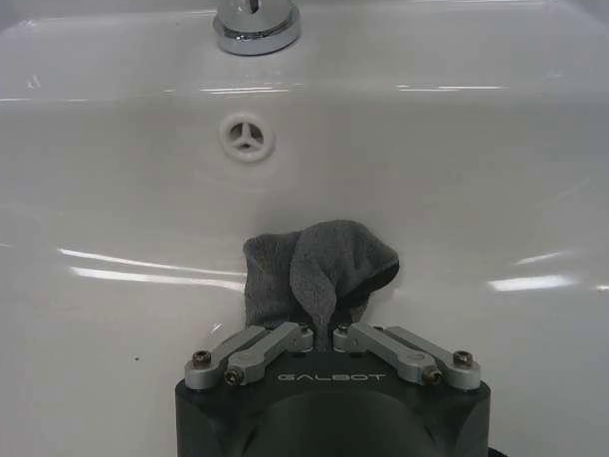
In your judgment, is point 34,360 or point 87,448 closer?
point 87,448

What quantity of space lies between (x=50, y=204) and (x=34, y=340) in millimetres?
85

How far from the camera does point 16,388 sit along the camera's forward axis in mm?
222

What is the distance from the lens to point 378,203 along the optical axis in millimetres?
219

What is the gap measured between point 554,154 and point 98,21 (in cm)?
28.2

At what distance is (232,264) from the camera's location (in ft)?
0.809

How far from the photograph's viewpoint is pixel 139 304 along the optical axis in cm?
24.4

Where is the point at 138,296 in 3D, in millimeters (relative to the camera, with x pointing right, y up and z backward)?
(-106, -43, -246)

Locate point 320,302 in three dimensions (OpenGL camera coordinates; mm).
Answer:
(7, -34, -179)

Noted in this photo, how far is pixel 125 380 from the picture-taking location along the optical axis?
0.727 ft

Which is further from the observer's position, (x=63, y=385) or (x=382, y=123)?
(x=63, y=385)

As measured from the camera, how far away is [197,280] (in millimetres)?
249

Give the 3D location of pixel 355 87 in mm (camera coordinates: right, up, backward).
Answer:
(25, 69, -190)

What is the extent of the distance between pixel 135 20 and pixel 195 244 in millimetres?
149

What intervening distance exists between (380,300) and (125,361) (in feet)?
0.514

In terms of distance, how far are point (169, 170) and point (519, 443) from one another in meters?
0.230

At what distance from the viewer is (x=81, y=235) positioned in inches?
9.51

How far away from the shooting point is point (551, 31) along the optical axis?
20.7 cm

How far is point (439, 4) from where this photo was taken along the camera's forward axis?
22.9 centimetres

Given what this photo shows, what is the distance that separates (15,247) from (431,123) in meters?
0.263

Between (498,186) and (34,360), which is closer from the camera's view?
(498,186)
